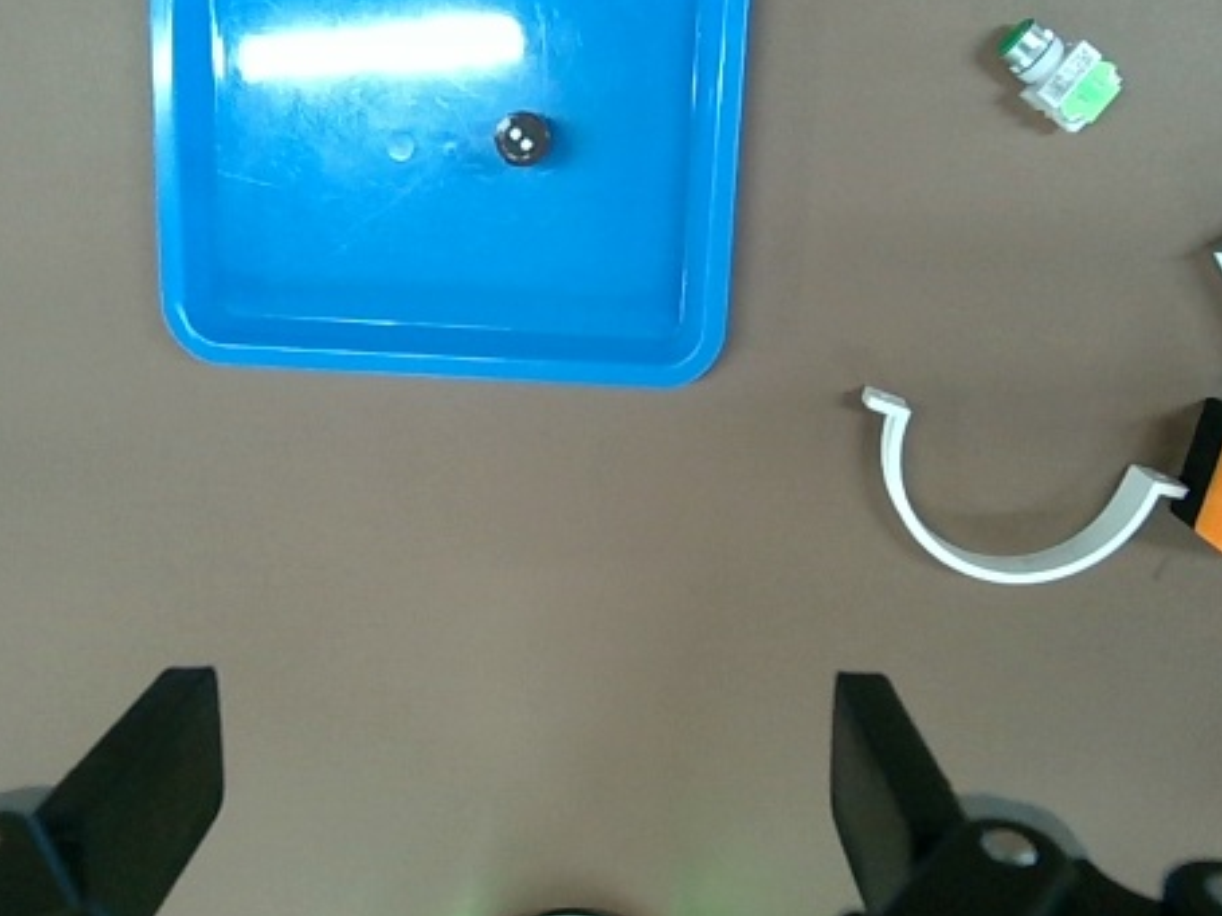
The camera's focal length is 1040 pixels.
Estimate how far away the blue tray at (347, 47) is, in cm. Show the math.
Physical size ≈ 33.0 cm
Edge pixels: (156, 126), (736, 152)
Size in the image = sqrt((736 - 156)^2 + (152 - 126)^2) = 581 px
Depth = focal length * physical size / size in the image = 1040 * 33.0 / 581 = 59.1 cm
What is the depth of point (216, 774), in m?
0.154
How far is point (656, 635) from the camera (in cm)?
67.3
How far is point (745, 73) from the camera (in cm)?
59.9
